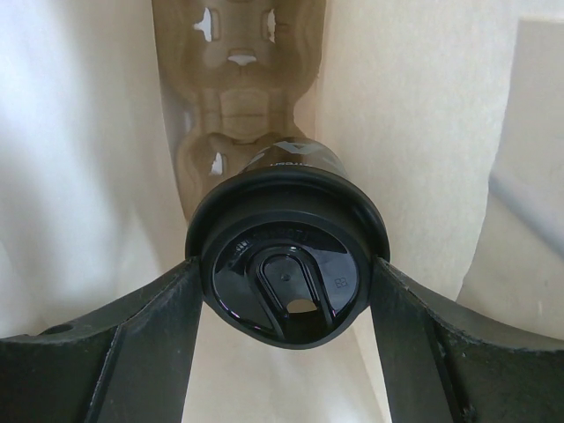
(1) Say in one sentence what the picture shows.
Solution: A robot gripper has its fingers around a black-lidded cup, with a brown molded carrier behind it and pale surfaces on either side.
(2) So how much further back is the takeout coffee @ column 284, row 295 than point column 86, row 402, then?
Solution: approx. 8.5 cm
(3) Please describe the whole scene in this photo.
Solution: Two dark gripper fingers reach in from the lower corners on either side of a cup with a shiny black lid. Behind the cup is a brown molded tray with a few holes in it. Pale, smooth surfaces surround them on both sides.
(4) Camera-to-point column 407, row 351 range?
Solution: approx. 8.9 cm
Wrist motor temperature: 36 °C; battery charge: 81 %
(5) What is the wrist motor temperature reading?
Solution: The wrist motor temperature is 36 °C.
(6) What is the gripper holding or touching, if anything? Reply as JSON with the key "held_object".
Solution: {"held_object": "cup with a black lid"}
